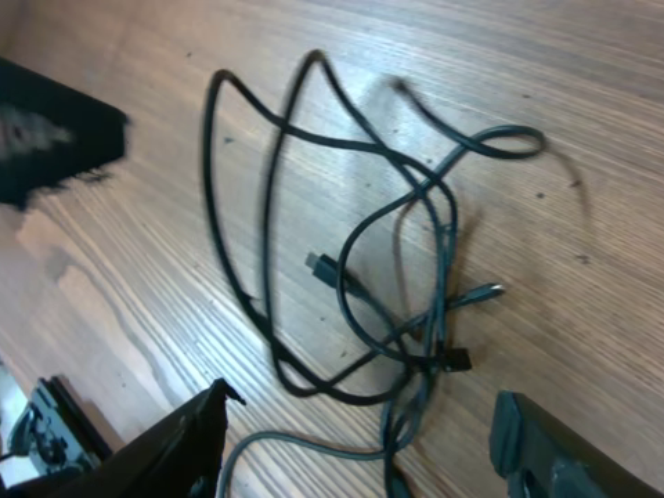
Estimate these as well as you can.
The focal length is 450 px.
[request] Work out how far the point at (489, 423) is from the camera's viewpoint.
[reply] About 0.294m.
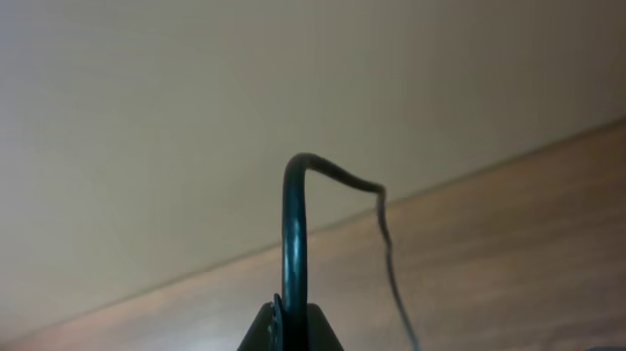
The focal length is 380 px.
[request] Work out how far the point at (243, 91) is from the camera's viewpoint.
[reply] About 0.437m.
